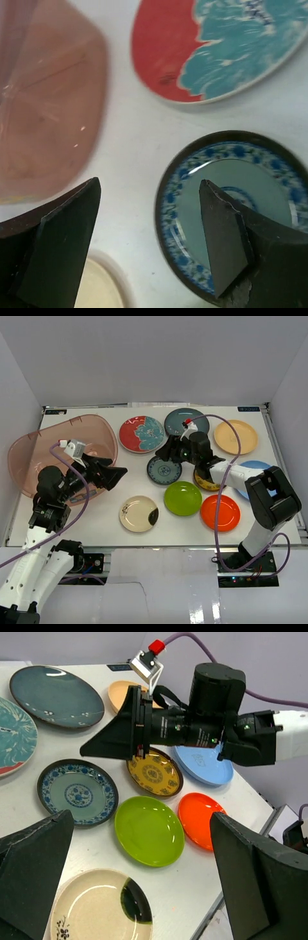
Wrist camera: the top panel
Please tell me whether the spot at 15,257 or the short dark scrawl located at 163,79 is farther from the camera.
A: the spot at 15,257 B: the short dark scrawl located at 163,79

B

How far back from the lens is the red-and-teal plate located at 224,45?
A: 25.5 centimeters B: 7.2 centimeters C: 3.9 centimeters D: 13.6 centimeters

A

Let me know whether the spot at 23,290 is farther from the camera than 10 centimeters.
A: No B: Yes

A

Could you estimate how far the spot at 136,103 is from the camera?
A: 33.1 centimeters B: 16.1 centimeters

A

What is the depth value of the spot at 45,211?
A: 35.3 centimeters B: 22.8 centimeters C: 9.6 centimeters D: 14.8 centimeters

C

